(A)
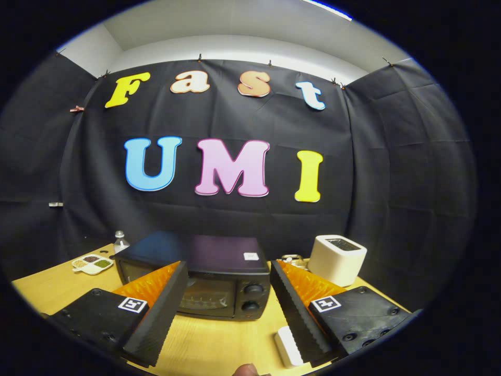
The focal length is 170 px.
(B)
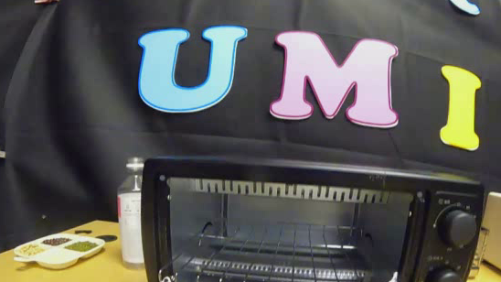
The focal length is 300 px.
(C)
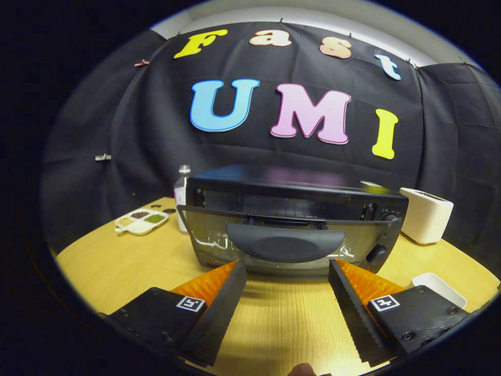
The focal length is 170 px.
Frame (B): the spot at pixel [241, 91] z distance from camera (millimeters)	824
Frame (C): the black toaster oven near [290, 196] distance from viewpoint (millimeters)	179
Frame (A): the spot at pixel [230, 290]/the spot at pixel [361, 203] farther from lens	spot at pixel [361, 203]
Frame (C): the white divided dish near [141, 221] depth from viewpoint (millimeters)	423
